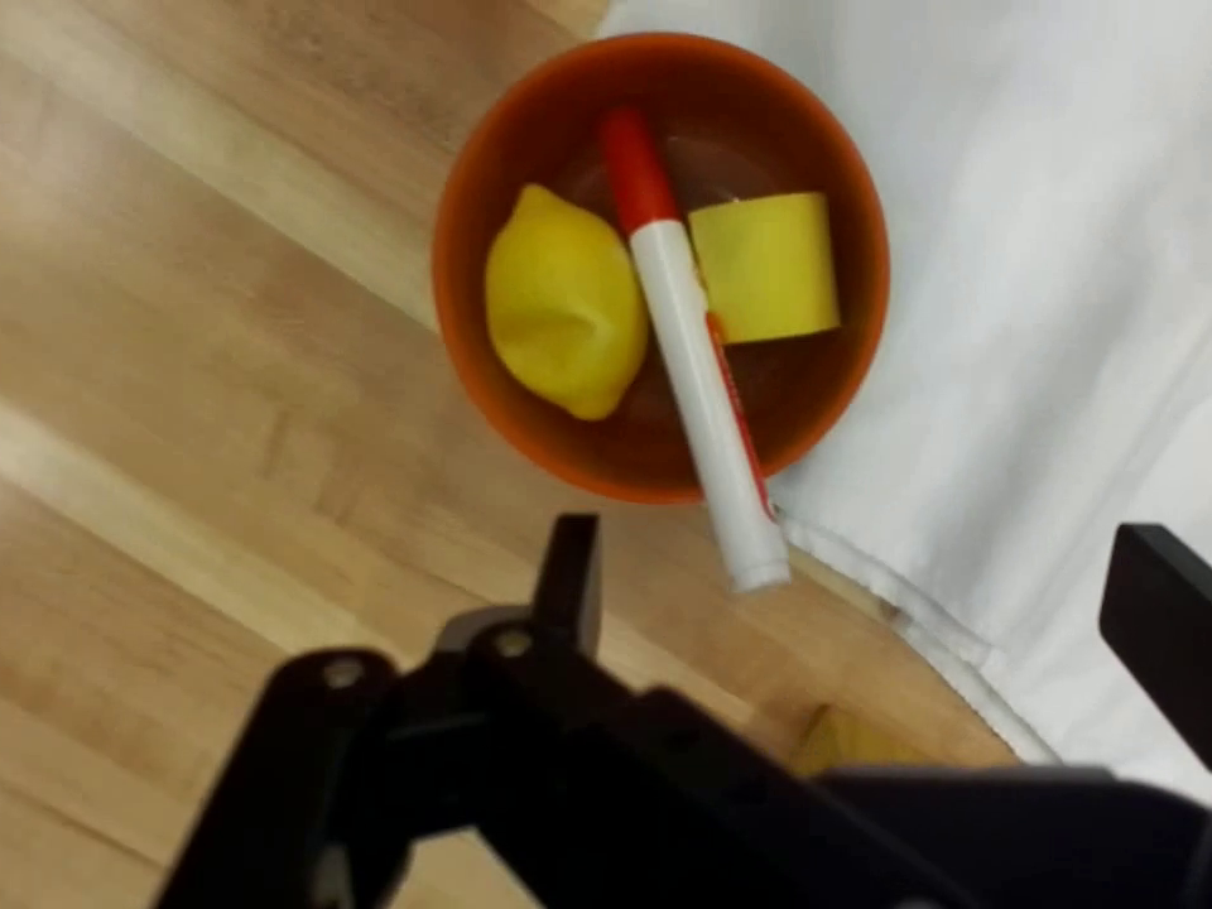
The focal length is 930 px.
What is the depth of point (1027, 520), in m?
0.307
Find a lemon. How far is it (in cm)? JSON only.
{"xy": [570, 304], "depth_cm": 24.5}
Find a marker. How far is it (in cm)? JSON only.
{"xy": [691, 351], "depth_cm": 24.4}
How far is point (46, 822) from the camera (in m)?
0.359
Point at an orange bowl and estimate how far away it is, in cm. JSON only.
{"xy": [862, 254], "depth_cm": 24.5}
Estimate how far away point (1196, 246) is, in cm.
29.1
